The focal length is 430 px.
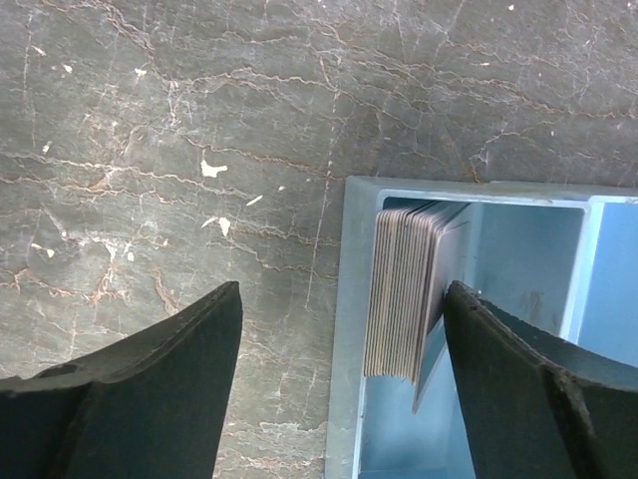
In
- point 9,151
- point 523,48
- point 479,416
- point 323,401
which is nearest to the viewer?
point 479,416

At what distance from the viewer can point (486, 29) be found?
193 millimetres

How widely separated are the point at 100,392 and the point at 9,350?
0.166 m

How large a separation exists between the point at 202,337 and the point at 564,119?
7.91 inches

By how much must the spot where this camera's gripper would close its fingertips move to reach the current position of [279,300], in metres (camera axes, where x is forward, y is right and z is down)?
(0.059, -0.027, 0.012)

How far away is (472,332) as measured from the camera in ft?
0.370

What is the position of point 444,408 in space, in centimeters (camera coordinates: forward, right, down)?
(23.3, 7.0, 9.4)

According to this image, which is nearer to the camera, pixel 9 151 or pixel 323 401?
pixel 9 151

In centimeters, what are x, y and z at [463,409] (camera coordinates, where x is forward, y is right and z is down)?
(12.3, 4.2, 5.0)

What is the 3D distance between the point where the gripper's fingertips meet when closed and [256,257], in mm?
65

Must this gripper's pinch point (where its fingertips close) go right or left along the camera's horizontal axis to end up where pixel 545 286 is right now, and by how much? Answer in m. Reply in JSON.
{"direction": "right", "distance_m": 0.080}

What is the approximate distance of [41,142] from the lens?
0.178 meters

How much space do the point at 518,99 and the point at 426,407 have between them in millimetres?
167

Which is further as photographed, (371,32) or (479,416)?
(371,32)

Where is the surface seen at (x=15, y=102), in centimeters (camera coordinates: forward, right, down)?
(17.4, -11.7, -5.3)

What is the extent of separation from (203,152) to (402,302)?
4.28 inches

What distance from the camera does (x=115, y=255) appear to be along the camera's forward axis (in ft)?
0.631

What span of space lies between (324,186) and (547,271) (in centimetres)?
10.1

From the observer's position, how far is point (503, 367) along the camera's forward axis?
90 mm

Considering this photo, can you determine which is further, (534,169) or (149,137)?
(534,169)

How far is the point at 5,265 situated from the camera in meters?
0.187

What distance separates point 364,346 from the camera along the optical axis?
0.139 m

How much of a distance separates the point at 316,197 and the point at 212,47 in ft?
0.248

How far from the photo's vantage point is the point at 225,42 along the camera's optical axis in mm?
179

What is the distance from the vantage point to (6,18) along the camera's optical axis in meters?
0.167

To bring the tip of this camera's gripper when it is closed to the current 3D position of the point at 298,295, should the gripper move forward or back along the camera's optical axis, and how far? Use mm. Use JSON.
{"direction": "forward", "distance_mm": 60}

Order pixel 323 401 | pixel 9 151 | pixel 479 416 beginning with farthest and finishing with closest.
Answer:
pixel 323 401
pixel 9 151
pixel 479 416
